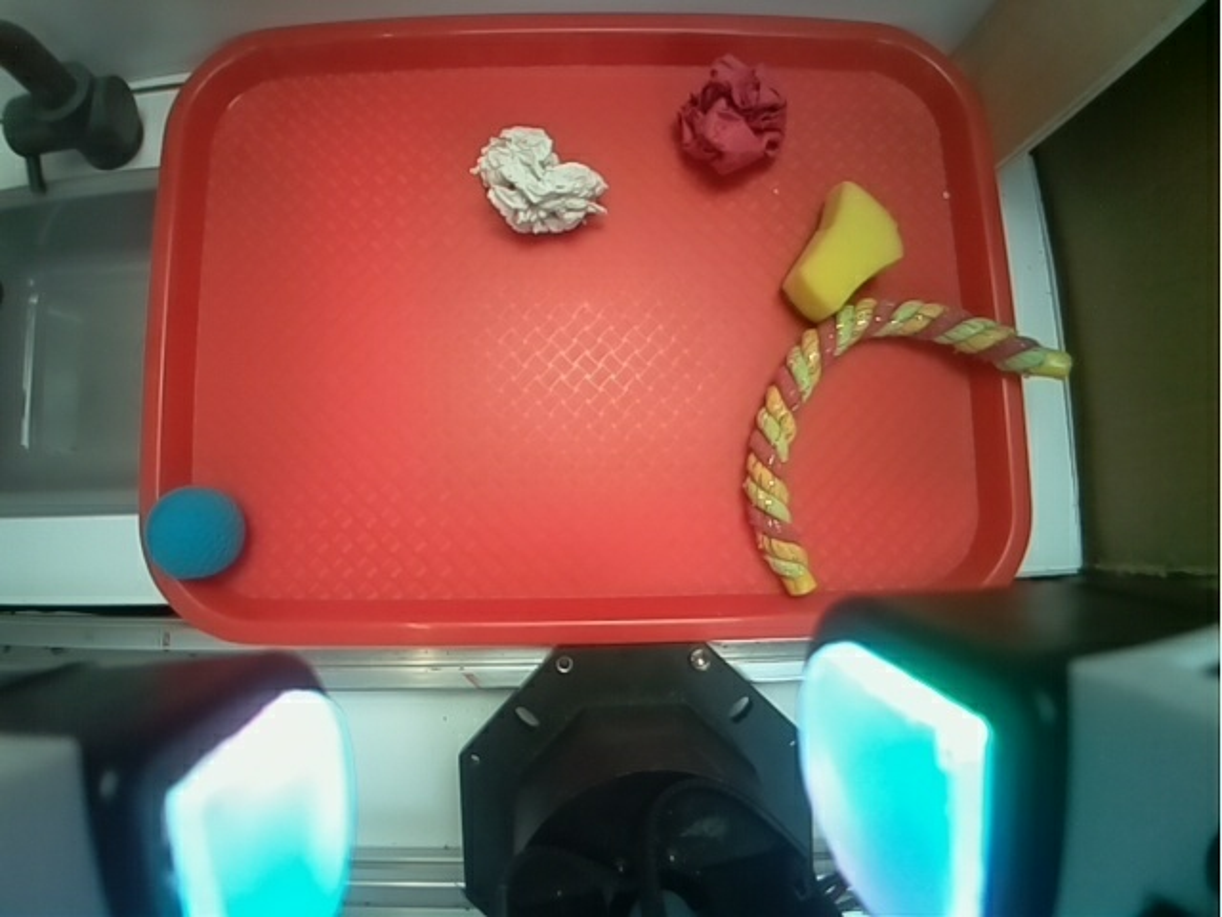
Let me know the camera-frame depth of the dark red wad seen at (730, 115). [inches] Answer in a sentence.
From the lens, the dark red wad seen at (730, 115) is about 10.8 in away.
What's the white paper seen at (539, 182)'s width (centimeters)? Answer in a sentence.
The real-world width of the white paper seen at (539, 182) is close to 3.7 cm.
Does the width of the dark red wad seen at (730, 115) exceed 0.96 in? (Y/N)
Y
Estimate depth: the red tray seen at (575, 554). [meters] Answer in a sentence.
The camera sees the red tray seen at (575, 554) at a depth of 0.287 m.
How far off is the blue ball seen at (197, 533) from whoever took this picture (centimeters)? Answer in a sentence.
From the lens, the blue ball seen at (197, 533) is about 26.4 cm away.
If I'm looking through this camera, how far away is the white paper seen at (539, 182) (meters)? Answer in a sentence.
From where the picture was taken, the white paper seen at (539, 182) is about 0.285 m away.
